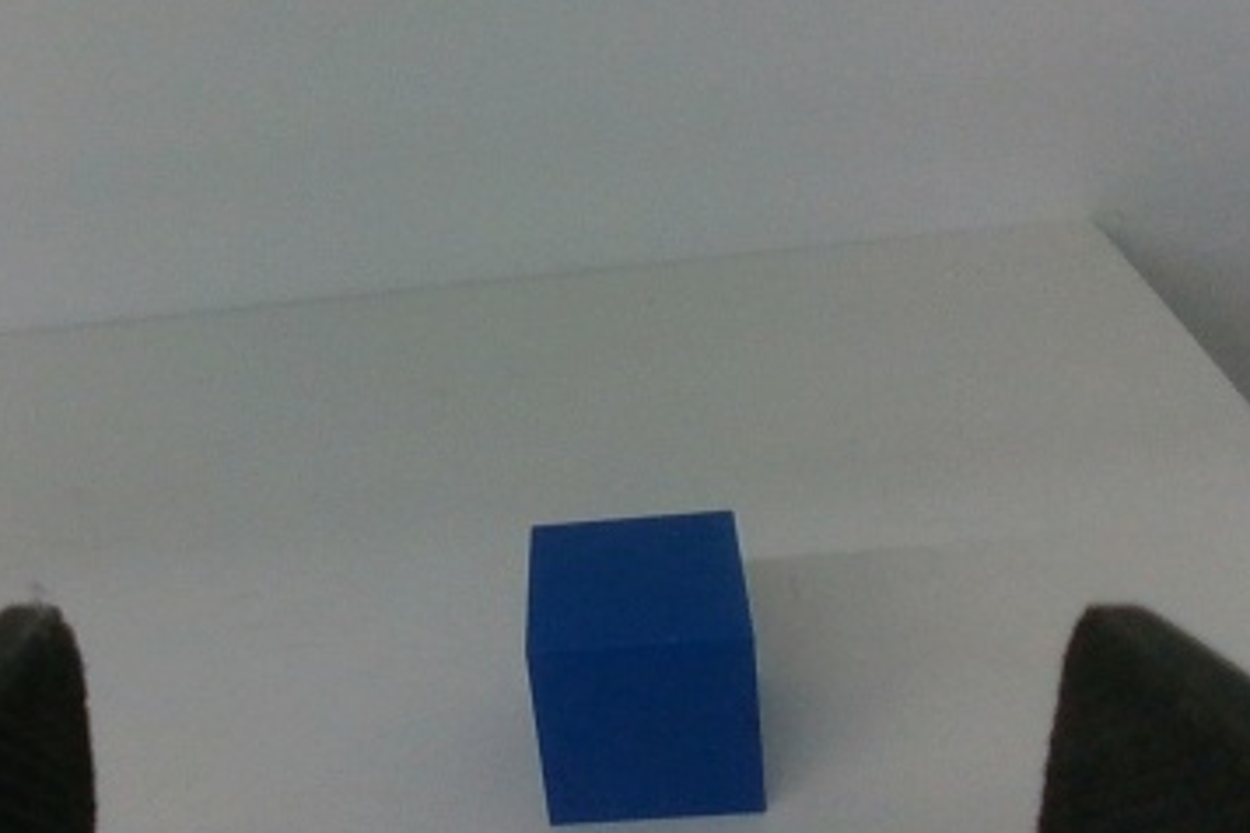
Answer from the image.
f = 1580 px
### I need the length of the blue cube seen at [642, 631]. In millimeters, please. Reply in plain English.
End to end, the blue cube seen at [642, 631] spans about 68 mm.

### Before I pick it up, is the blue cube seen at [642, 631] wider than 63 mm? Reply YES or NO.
NO

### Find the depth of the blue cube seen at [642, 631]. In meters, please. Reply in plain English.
The distance from the camera to the blue cube seen at [642, 631] is 0.342 m.

